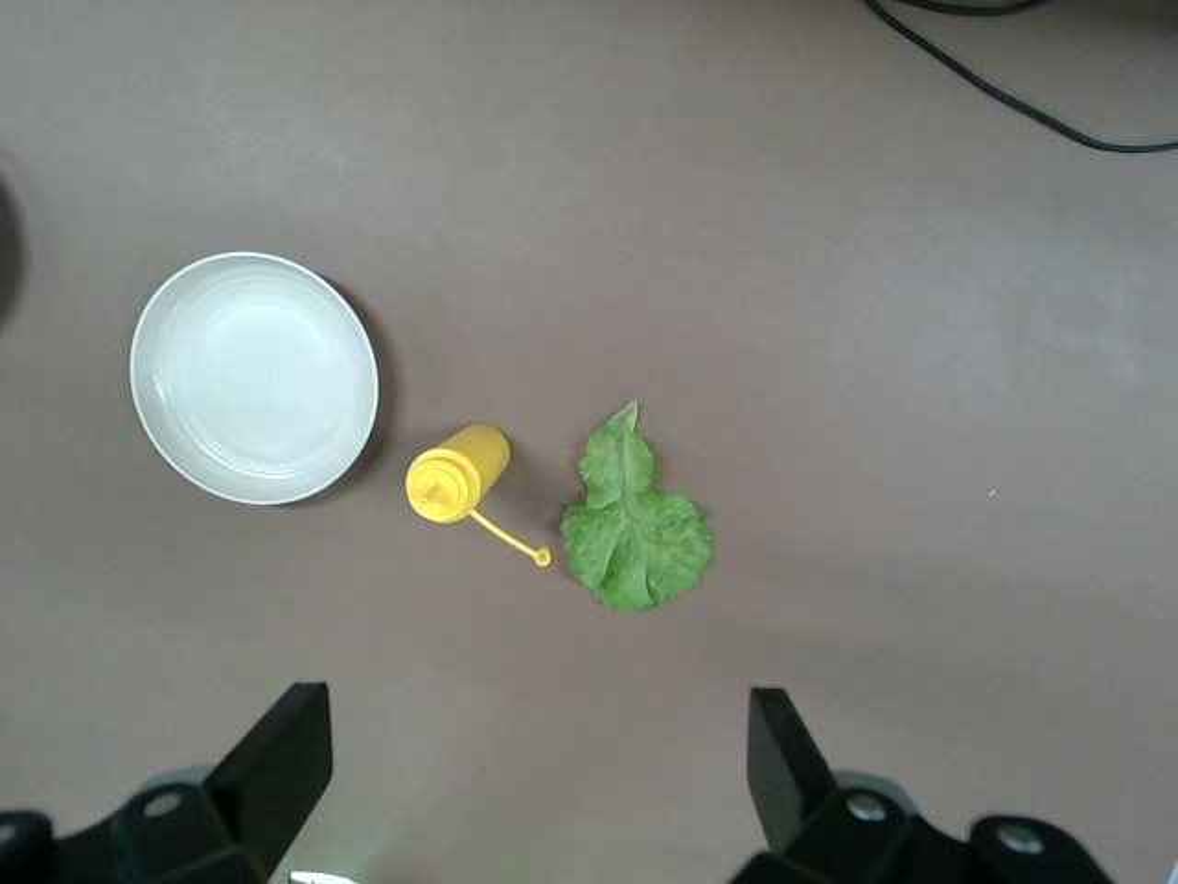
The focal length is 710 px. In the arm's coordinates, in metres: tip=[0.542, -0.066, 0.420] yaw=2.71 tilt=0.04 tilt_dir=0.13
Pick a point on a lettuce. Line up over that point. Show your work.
Lettuce: at (630, 527)
Where the gripper would land: (594, 448)
Gap right in the image: about 0.029 m
Gap up in the image: about -0.064 m
Image right, in the arm's axes = (cos(yaw), sin(yaw)) = (cos(2.71), sin(2.71)) = (-0.908, 0.418)
Image up, in the arm's axes = (-sin(yaw), cos(yaw)) = (-0.418, -0.908)
Move = gap right * image right + gap up * image up = 0.029 * (-0.908, 0.418) + (-0.064) * (-0.418, -0.908) = (0.000, 0.070) m
Target = tip + move = (0.542, -0.066) + (0.000, 0.070) = (0.542, 0.004) m
Length of the move = sqrt(0.000^2 + 0.070^2) = 0.070 m
Lined up already (within 0.02 m)? 0.070 >= 0.02, so no
